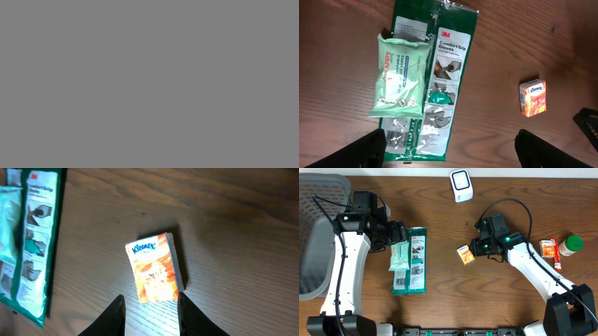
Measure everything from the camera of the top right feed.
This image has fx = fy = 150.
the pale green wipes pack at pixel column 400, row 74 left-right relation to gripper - Left.
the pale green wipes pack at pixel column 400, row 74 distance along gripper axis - 14.1 cm.
